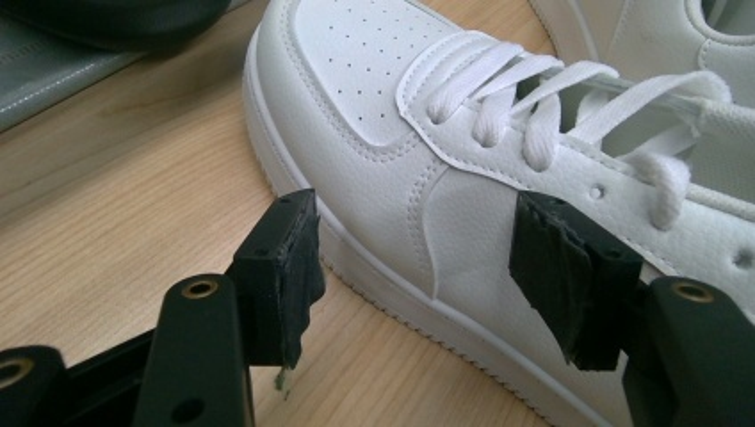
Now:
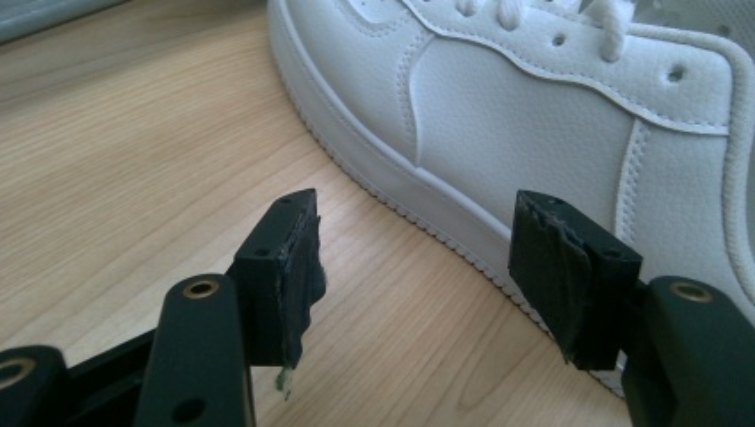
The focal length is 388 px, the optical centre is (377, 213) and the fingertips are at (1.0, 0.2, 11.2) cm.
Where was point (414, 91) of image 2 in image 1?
[427, 227]
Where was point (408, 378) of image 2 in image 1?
out of view
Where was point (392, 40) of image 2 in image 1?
[399, 167]
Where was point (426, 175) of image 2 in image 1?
[444, 308]
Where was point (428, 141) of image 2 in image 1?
[445, 278]
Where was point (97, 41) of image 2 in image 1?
[44, 152]
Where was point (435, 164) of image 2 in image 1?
[454, 299]
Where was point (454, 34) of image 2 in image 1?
[473, 168]
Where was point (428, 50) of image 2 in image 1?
[441, 182]
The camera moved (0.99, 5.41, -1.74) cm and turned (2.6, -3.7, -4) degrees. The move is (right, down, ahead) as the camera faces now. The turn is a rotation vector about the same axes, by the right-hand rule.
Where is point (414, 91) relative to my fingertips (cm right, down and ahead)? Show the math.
Match in image 1: (427, 227)
Lens distortion: small
Without the rotation = (427, 227) rotated by (-2.6, 3.7, 4) degrees = (451, 249)
Disparity in y = 249 - 91 = 158 px
Pixels from centre = 249 - 213 = 36 px
Depth = (focal length * move down - pixels from centre * move ahead) / disparity = (388 * 5.41 - 36 * (-1.74)) / 158 = (2099.08 - (-62.64)) / 158 = 2161.72 / 158 = 13.7 cm
Right of the camera = (x - centre x) * depth / focal length = (414 - 377) * 13.7 / 388 = 1.3 cm
Down from the camera = (y - centre y) * depth / focal length = (91 - 213) * 13.7 / 388 = -4.3 cm
Offset = (right, down, depth) - fingertips = (1.3, -4.3, 13.7) - (1.0, 0.2, 11.2) = (0.3, -4.5, 2.5) cm
Between the fingers? no
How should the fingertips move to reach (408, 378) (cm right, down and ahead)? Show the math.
Match in image 1: out of view, so can't triangulate
Estimated depth: about 14.0 cm
Right of the camera = (x - centre x) * depth / focal length = (408 - 377) * 14.0 / 388 = 1.1 cm
Down from the camera = (y - centre y) * depth / focal length = (378 - 213) * 14.0 / 388 = 6.0 cm
Offset = (right, down, depth) - fingertips = (1.1, 6.0, 14.0) - (1.0, 0.2, 11.2) = (0.1, 5.8, 2.8) cm
Between the fingers? no
